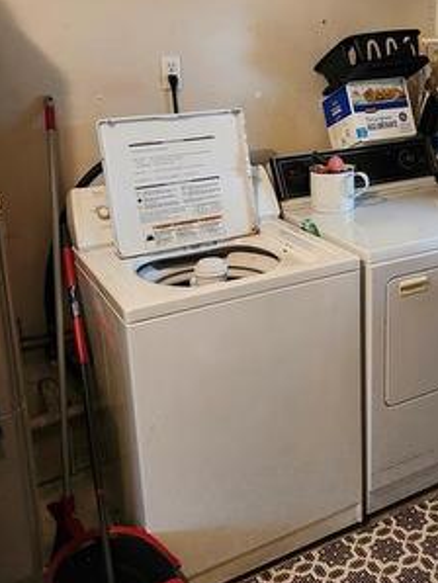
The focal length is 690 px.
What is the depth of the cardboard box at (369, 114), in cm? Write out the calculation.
Endpoints: (324, 120), (411, 104)
True size ≈ 34.6 cm
Size in the image = √((411 − 324)² + (120 − 104)²) = 88 px
Distance from the camera = focal length × true size / size in the image = 690 × 34.6 / 88 = 271.3 cm
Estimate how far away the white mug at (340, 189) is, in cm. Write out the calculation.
Endpoints: (310, 185), (369, 185)
True size ≈ 20.7 cm
Size in the image = 369 − 310 = 59 px
Distance from the camera = focal length × true size / size in the image = 690 × 20.7 / 59 = 242.1 cm
